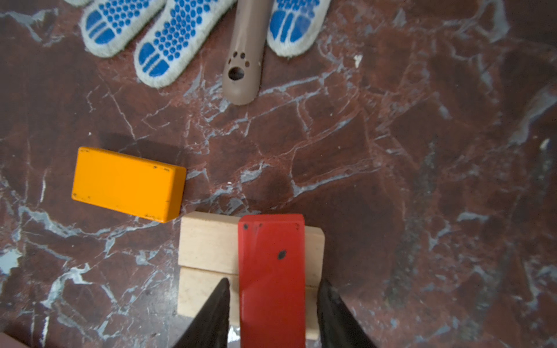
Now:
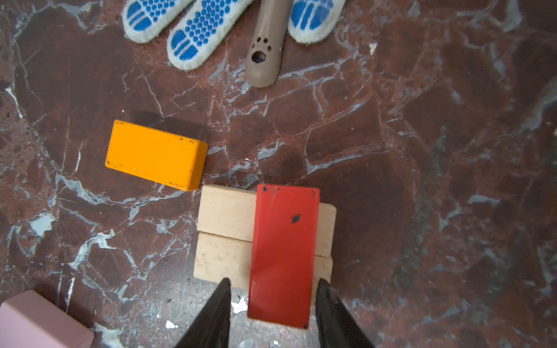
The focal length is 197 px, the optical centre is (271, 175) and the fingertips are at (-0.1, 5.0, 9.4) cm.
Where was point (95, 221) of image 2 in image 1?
[67, 255]
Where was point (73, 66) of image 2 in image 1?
[29, 84]
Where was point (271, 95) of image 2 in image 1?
[252, 113]
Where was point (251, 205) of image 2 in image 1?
[235, 236]
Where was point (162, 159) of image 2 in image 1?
[136, 190]
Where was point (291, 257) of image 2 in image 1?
[280, 293]
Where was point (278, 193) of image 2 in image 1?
[260, 229]
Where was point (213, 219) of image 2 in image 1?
[195, 252]
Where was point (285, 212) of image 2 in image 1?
[270, 249]
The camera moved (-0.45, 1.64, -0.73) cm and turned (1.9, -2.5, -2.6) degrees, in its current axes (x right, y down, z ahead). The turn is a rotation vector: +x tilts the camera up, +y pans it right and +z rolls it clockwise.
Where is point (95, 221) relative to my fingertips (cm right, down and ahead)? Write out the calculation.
Match in image 1: (67, 255)
Lens distortion: small
With the camera's turn undone = (67, 255) rotated by (-1.9, 2.5, 2.6) degrees = (78, 250)
Disparity in y = 250 − 221 = 29 px
Pixels from centre = 250 − 175 = 75 px
Depth = (focal length × move down − pixels from centre × move ahead) ÷ disparity = (197 × 1.64 − 75 × (-0.73)) ÷ 29 = (323.08 − (-54.75)) ÷ 29 = 377.83 ÷ 29 = 13.0 cm
Right of the camera ≈ -11.6 cm
Down from the camera ≈ 2.8 cm
Offset = (right, down, depth) − fingertips = (-11.6, 2.8, 13.0) − (-0.1, 5.0, 9.4) = (-11.5, -2.2, 3.6) cm
Between the fingers? no
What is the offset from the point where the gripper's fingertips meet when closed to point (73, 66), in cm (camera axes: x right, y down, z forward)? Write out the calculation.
Match in image 1: (29, 84)
Lens distortion: small, but non-square pixels can throw off triangulation
Depth ≈ 14.4 cm
Right of the camera ≈ -14.5 cm
Down from the camera ≈ -7.5 cm
Offset = (right, down, depth) − fingertips = (-14.5, -7.5, 14.4) − (-0.1, 5.0, 9.4) = (-14.4, -12.5, 5.0) cm
Between the fingers? no
